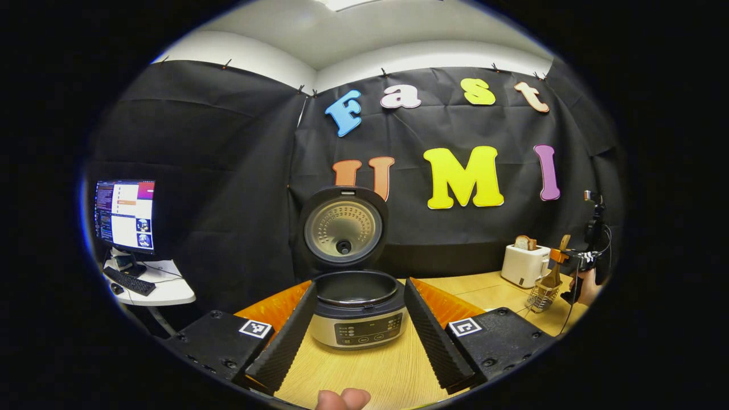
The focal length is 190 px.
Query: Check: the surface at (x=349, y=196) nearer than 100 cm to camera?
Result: yes
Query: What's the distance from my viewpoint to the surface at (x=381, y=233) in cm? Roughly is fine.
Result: 47 cm.
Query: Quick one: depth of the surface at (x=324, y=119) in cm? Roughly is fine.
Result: Looks like 100 cm.
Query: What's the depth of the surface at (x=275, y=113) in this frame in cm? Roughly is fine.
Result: About 89 cm from the camera.
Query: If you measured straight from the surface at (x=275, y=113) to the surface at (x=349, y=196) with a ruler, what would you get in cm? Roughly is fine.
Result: Looks like 93 cm.
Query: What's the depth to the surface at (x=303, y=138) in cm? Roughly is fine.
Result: Maybe 101 cm.
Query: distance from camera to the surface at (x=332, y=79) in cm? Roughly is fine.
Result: That's 134 cm.
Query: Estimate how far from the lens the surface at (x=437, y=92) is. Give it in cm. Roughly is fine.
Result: Roughly 71 cm from the viewpoint.
